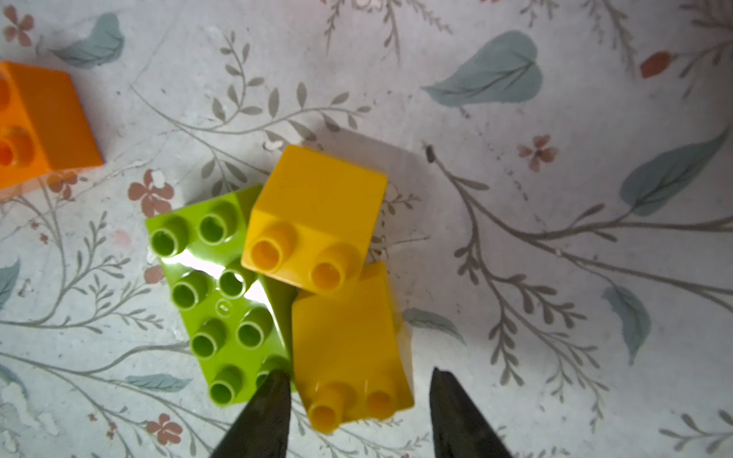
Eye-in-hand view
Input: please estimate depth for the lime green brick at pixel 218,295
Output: 100 mm
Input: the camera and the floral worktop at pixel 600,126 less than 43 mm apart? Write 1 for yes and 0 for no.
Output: 0
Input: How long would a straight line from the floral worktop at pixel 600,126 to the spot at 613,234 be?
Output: 32 mm
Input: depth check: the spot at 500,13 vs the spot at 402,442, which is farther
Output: the spot at 402,442
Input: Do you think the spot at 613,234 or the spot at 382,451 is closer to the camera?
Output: the spot at 613,234
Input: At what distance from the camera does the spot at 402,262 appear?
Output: 113 mm
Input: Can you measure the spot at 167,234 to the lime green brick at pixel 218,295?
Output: 23 mm
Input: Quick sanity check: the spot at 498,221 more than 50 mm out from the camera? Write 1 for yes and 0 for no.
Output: 1
